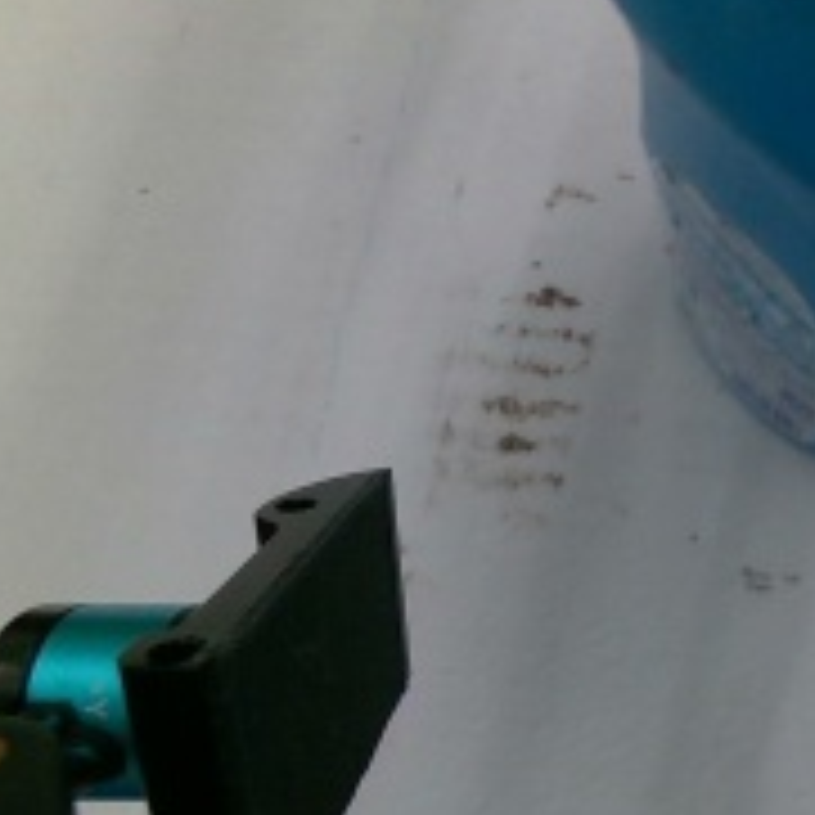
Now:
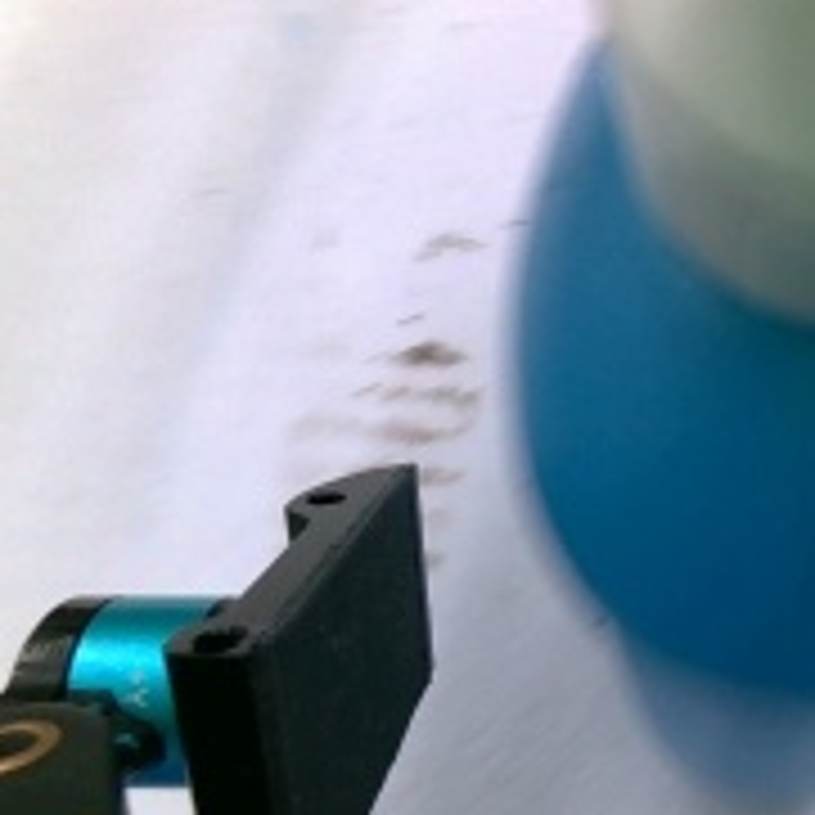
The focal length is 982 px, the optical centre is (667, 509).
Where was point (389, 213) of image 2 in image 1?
[513, 164]
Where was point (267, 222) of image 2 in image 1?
[406, 171]
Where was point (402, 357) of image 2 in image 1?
[527, 300]
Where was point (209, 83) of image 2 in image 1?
[346, 32]
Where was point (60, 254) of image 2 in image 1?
[227, 197]
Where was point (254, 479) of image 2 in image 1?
[406, 405]
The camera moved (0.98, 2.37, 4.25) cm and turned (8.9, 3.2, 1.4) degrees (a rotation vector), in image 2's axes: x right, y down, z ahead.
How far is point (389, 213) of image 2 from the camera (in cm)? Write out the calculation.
In image 1: (513, 164)
Lens distortion: small
Corrected for the turn = (513, 164) rotated by (-8.9, -3.2, -1.4) degrees = (457, 329)
Disparity in y = 329 − 213 = 116 px
Pixels from centre = 329 − 509 = -180 px
Depth = (focal length × move down − pixels from centre × move ahead) ÷ disparity = (982 × 2.37 − (-180) × 4.25) ÷ 116 = (2327.34 − (-765)) ÷ 116 = 3092.34 ÷ 116 = 26.7 cm
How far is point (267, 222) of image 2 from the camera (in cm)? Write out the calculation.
In image 1: (406, 171)
Lens distortion: small
Corrected for the turn = (406, 171) rotated by (-8.9, -3.2, -1.4) degrees = (352, 337)
Disparity in y = 337 − 222 = 115 px
Pixels from centre = 337 − 509 = -172 px
Depth = (focal length × move down − pixels from centre × move ahead) ÷ disparity = (982 × 2.37 − (-172) × 4.25) ÷ 115 = (2327.34 − (-731)) ÷ 115 = 3058.34 ÷ 115 = 26.6 cm
